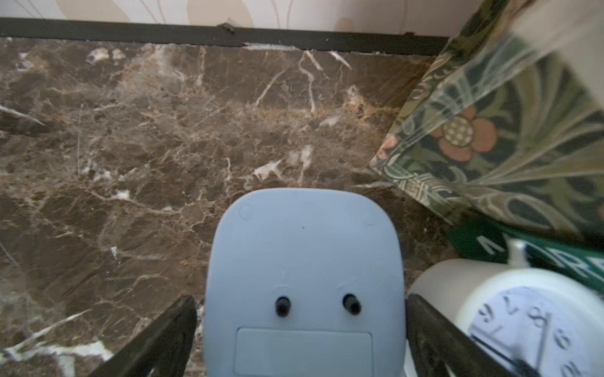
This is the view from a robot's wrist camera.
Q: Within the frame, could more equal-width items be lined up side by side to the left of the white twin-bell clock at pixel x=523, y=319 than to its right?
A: Yes.
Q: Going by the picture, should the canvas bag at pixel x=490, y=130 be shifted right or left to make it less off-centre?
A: Left.
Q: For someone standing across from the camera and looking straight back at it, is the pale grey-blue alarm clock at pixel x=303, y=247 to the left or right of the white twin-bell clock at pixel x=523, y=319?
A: Right.
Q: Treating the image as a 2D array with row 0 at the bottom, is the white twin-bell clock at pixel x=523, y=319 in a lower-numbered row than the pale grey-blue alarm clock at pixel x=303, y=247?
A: Yes.
